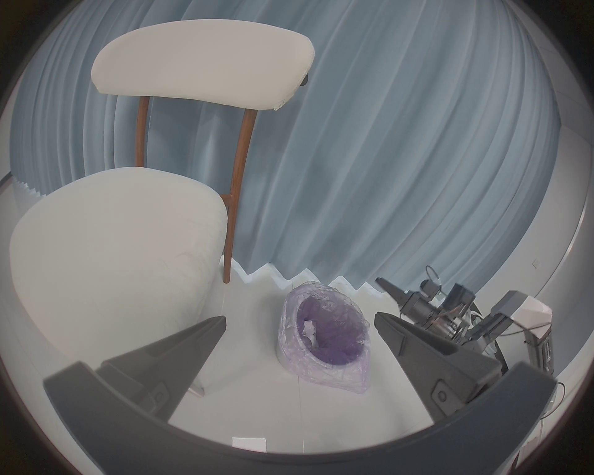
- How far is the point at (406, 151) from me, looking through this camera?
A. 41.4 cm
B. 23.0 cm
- A. 41.4 cm
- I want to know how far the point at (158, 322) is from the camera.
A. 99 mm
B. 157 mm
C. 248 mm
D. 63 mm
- A. 99 mm
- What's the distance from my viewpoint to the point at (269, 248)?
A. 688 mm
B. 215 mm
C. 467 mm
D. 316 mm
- A. 688 mm
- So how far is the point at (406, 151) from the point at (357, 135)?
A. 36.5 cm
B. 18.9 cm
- B. 18.9 cm
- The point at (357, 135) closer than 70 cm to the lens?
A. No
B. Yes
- B. Yes
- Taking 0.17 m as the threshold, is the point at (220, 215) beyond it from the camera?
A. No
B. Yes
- B. Yes
